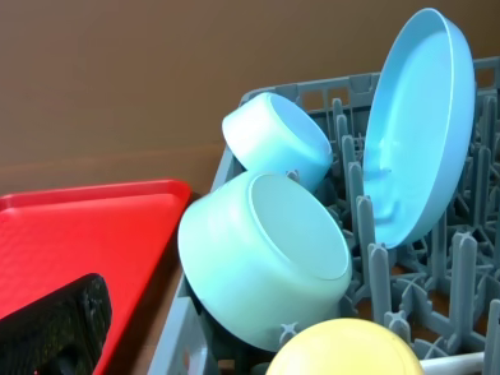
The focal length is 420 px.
The TCP must translate sideways to align with the plate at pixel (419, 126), by 10 centimetres to the right.
In the wrist camera frame, the gripper points at the cup by going down.
The range from the camera to the plate is 36 centimetres.
